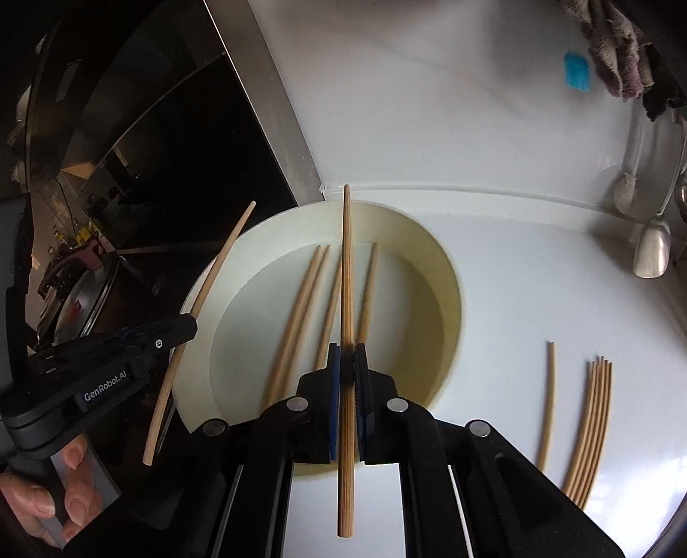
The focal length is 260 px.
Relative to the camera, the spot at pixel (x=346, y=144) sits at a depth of 32 centimetres.
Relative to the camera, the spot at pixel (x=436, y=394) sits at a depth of 15 centimetres.
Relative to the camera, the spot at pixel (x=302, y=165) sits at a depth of 33 centimetres.
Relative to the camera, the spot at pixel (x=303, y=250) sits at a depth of 34 centimetres.
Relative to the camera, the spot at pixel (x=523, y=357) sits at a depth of 21 centimetres.
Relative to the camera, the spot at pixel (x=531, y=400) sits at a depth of 18 centimetres.
